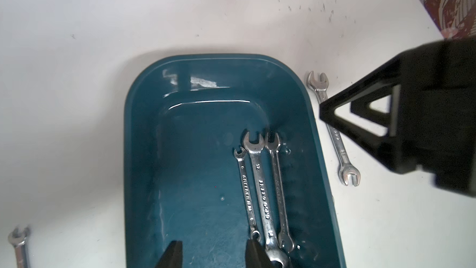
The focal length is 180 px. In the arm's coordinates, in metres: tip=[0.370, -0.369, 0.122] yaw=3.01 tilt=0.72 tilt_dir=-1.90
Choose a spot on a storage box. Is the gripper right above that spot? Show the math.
Storage box: at (197, 168)
Spot straight below the gripper: (200, 218)
Error right in the image ≈ -0.004 m
Error up in the image ≈ 0.050 m
Image right, in the arm's axes = (cos(yaw), sin(yaw)) = (cos(3.01), sin(3.01)) = (-0.991, 0.131)
Image up, in the arm's axes = (-sin(yaw), cos(yaw)) = (-0.131, -0.991)
Move = error right × image right + error up × image up = -0.004 × (-0.991, 0.131) + 0.050 × (-0.131, -0.991) = (-0.003, -0.050) m
Target = tip + move = (0.370, -0.369) + (-0.003, -0.050) = (0.367, -0.419) m
Length of the move = √((-0.003)² + (-0.050)²) = 0.050 m
Lined up (within 0.02 m)? 0.050 ≥ 0.02, so no
